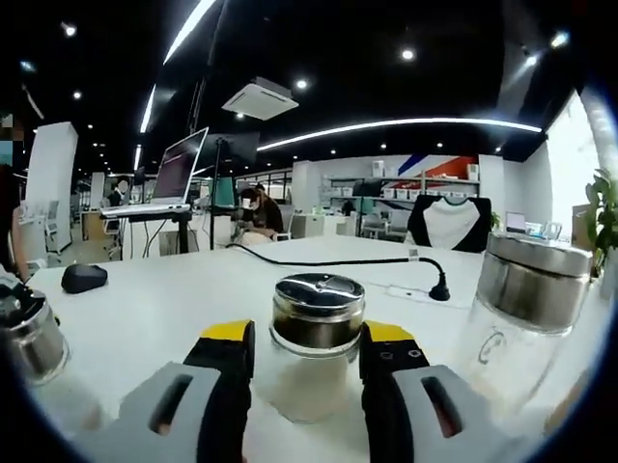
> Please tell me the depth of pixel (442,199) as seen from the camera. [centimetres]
around 88.9 centimetres
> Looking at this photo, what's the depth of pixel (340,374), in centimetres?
around 13.1 centimetres
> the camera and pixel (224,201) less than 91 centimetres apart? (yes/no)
no
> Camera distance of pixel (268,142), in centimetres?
around 487.3 centimetres
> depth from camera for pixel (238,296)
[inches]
around 10.6 inches
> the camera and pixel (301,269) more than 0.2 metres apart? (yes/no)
yes
